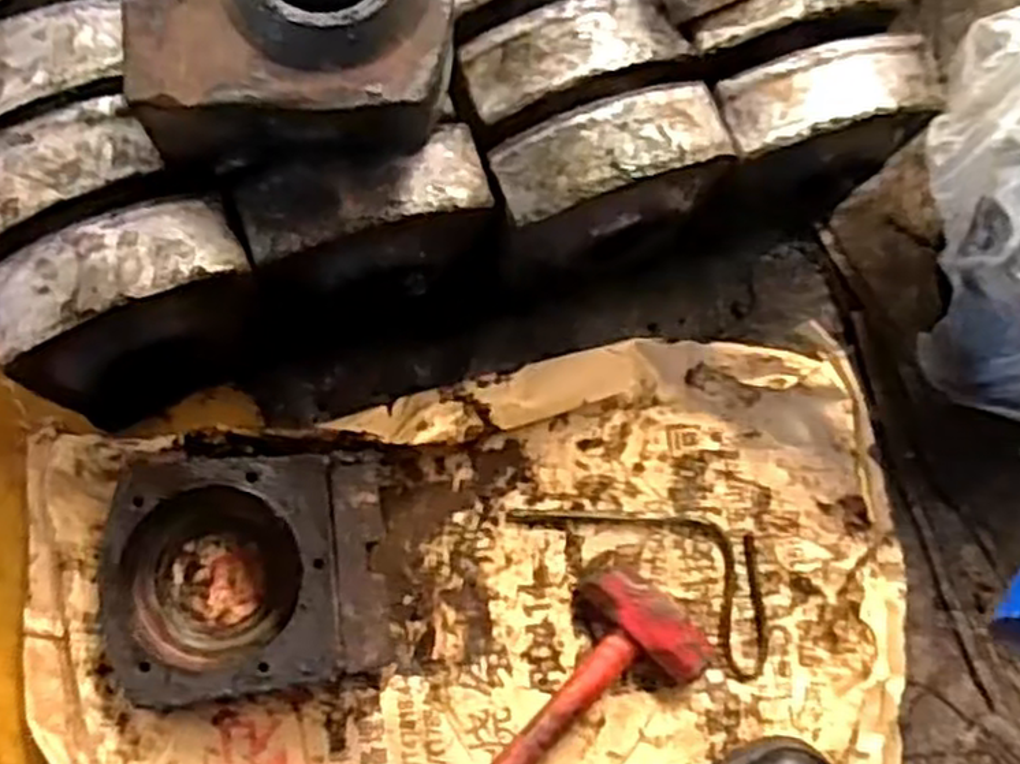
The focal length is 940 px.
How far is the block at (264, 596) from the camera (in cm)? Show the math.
Edges: (97, 584), (387, 584)
Actual size ~ 21.2 cm
Apparent size = 387 - 97 = 290 px
Distance = focal length * actual size / apparent size = 940 * 21.2 / 290 = 68.7 cm
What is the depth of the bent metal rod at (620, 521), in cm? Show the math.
Edges: (510, 508), (757, 677)
Actual size ~ 24.1 cm
Apparent size = sqrt((757 - 510)**2 + (677 - 508)**2) = 299 px
Distance = focal length * actual size / apparent size = 940 * 24.1 / 299 = 75.8 cm
